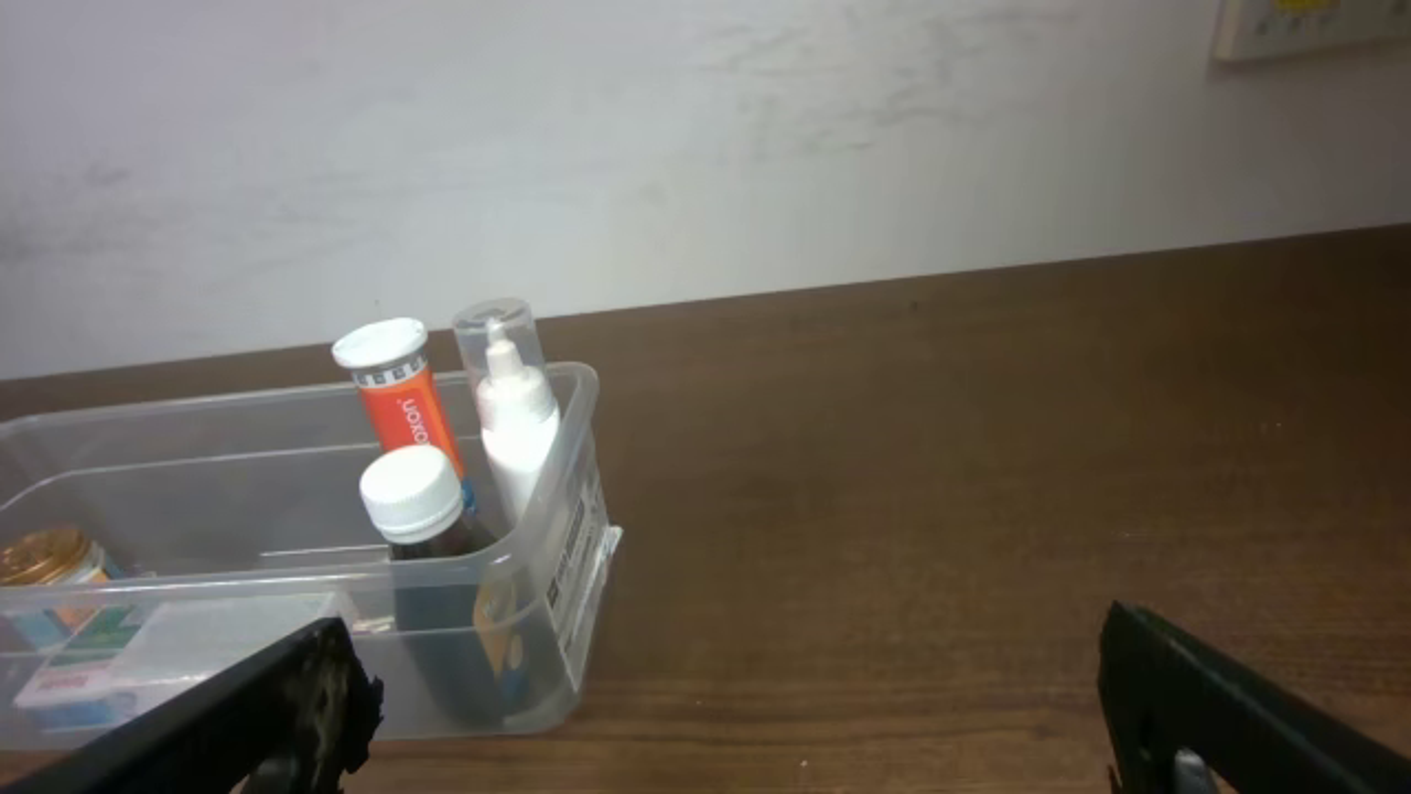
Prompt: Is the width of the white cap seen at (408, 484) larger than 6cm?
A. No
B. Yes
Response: A. No

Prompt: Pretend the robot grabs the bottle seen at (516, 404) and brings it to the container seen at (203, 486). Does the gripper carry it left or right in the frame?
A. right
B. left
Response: B. left

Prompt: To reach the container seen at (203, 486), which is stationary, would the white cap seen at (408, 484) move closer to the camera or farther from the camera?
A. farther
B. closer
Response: A. farther

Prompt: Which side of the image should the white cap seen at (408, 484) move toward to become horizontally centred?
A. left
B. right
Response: B. right

